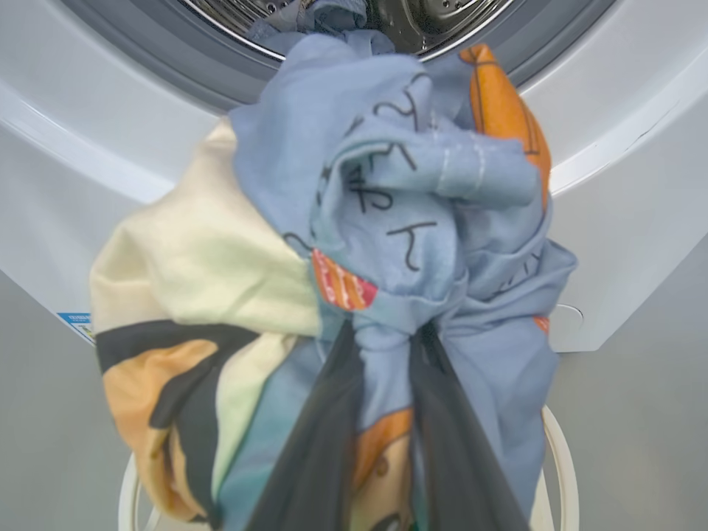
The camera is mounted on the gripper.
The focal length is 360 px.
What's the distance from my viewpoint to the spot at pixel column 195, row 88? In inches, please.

Roughly 7.8 in from the viewpoint.

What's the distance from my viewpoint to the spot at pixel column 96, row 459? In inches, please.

Roughly 16.2 in from the viewpoint.

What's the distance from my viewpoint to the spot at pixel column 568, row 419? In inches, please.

Roughly 14.9 in from the viewpoint.

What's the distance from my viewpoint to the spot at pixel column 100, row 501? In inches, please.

Roughly 15.2 in from the viewpoint.

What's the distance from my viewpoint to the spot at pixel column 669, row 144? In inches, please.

Roughly 7.4 in from the viewpoint.

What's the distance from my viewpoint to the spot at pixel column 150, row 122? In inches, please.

Roughly 8.2 in from the viewpoint.

